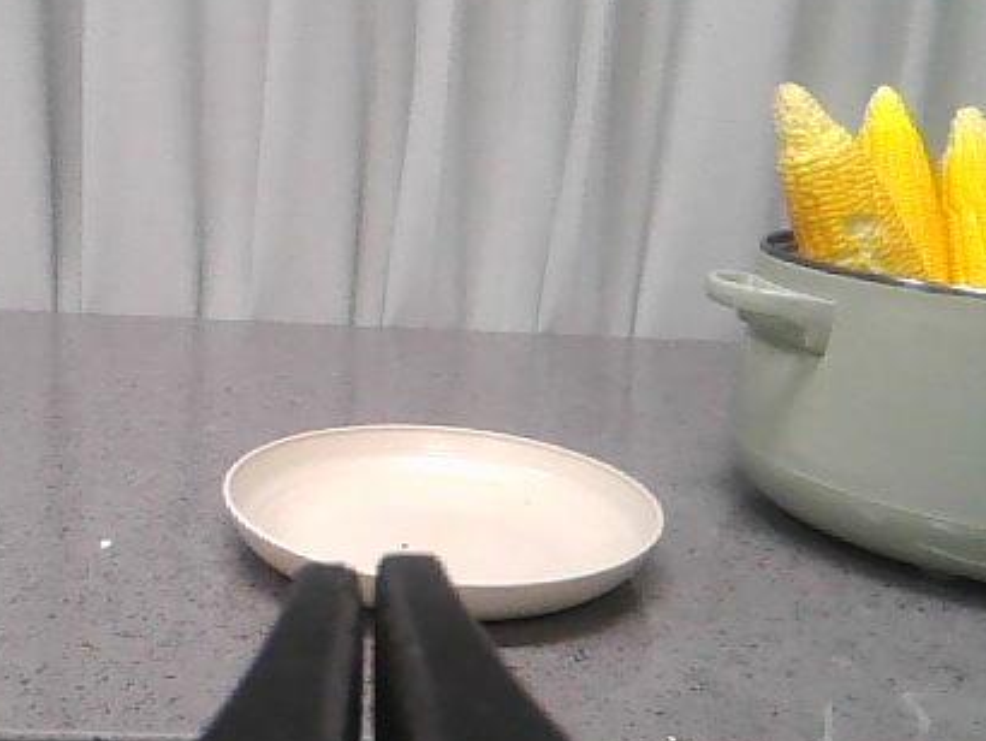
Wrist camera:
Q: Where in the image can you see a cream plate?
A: (443,511)
